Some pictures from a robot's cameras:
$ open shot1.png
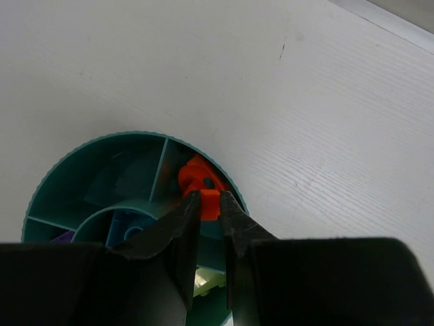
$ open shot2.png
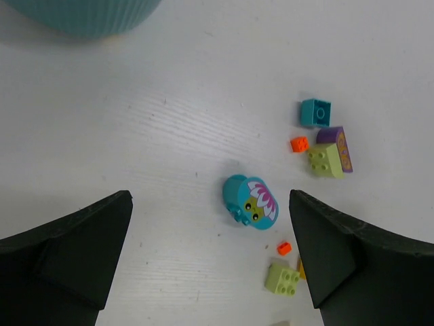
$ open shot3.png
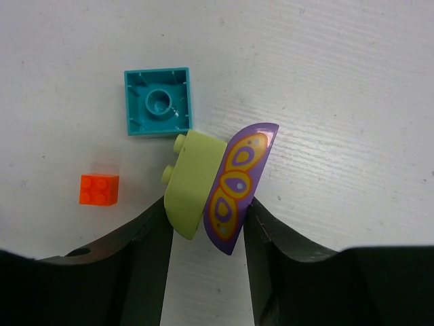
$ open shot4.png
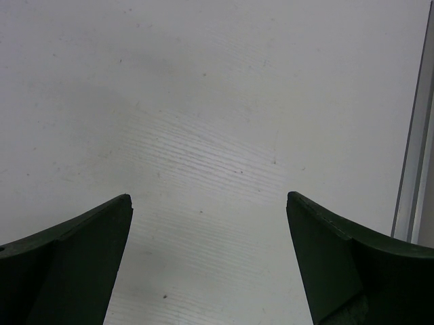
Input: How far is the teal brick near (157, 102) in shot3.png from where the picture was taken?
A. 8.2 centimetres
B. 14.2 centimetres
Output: B. 14.2 centimetres
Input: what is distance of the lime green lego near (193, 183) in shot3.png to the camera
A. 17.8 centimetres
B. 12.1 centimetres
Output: B. 12.1 centimetres
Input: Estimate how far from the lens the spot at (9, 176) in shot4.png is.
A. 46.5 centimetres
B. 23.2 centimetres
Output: B. 23.2 centimetres
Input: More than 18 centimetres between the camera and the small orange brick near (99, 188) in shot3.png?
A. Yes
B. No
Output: B. No
